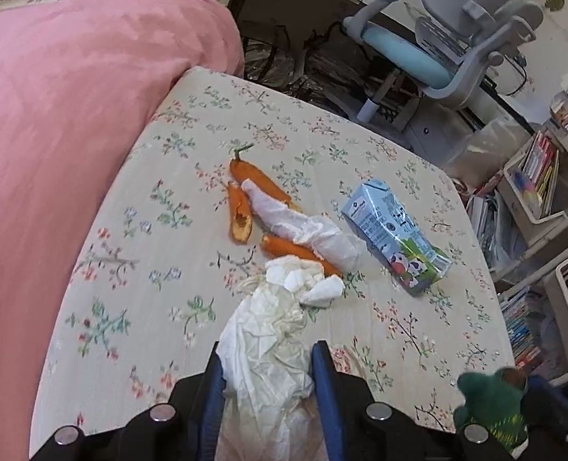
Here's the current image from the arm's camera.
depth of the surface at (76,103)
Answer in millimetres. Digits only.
237
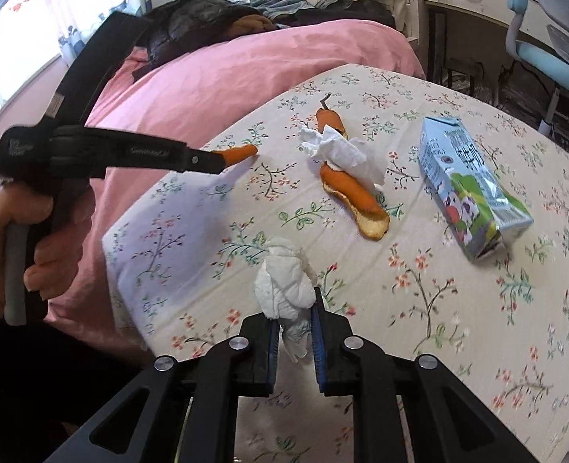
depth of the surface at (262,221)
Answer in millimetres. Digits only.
194
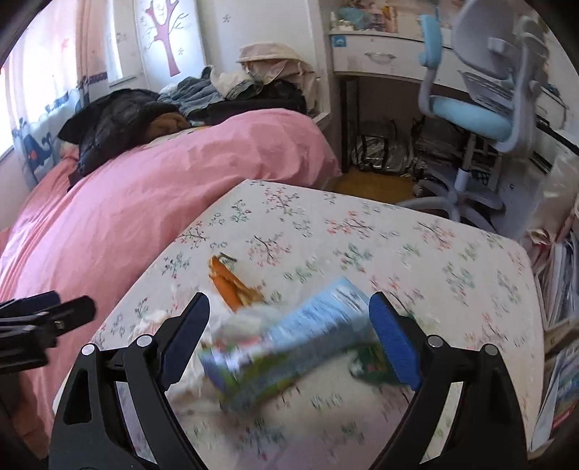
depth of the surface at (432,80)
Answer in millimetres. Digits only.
440
